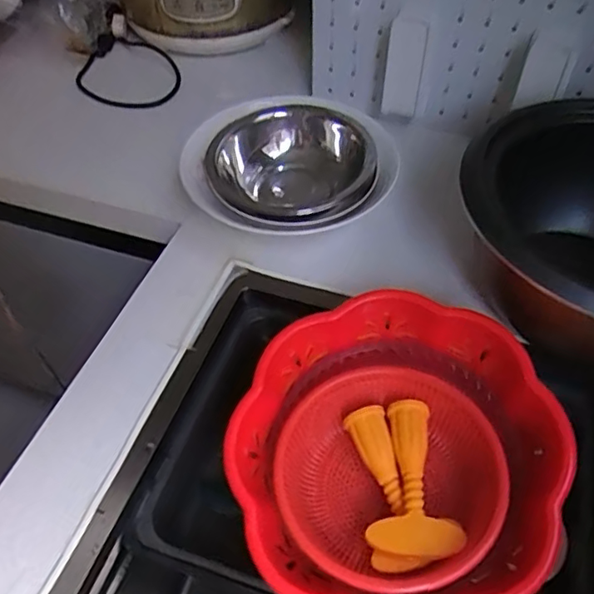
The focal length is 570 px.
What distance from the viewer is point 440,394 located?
1.541 feet

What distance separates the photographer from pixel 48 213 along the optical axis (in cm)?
69.5

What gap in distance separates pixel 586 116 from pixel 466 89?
7.51 inches

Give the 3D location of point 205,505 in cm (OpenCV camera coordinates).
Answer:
(-8.0, 18.5, 51.7)

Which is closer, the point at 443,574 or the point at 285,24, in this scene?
the point at 443,574

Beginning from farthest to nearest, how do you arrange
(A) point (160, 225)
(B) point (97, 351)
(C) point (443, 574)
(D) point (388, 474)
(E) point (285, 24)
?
(E) point (285, 24), (A) point (160, 225), (B) point (97, 351), (D) point (388, 474), (C) point (443, 574)

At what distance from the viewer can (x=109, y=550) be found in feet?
1.46

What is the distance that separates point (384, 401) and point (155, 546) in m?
0.21

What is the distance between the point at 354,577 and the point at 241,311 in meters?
0.27

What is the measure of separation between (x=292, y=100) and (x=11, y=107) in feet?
1.47

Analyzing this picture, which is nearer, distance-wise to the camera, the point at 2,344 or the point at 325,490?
the point at 325,490

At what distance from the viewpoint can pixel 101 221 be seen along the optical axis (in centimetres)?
68.2

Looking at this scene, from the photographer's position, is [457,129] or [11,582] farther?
[457,129]

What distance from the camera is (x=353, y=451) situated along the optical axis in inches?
19.30

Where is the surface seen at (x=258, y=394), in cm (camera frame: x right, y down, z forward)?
(-3.0, 7.9, 46.7)

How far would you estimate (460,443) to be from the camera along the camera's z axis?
45.8 centimetres

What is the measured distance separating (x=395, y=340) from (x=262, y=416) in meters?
0.14

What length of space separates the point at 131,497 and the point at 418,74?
536 millimetres

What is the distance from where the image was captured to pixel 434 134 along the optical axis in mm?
739

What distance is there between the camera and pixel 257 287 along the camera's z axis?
578 mm

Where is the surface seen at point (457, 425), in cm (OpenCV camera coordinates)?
(13.1, 10.4, 46.1)

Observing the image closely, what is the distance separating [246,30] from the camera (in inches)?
32.37

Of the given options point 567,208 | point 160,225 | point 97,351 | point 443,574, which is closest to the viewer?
point 443,574
